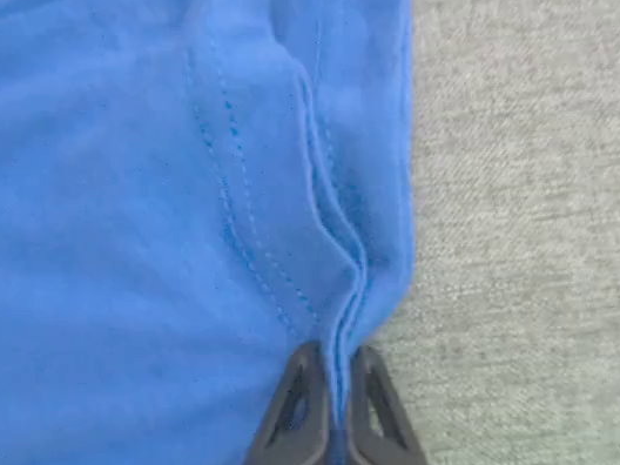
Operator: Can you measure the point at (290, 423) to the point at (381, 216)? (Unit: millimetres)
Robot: ~38 millimetres
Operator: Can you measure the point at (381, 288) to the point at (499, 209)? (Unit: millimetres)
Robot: ~25 millimetres
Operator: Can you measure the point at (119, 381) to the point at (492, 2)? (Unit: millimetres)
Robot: ~98 millimetres
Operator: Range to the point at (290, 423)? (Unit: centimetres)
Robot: ~8 centimetres
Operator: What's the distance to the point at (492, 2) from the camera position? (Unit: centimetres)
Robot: ~11 centimetres
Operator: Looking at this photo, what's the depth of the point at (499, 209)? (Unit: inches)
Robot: ~4 inches
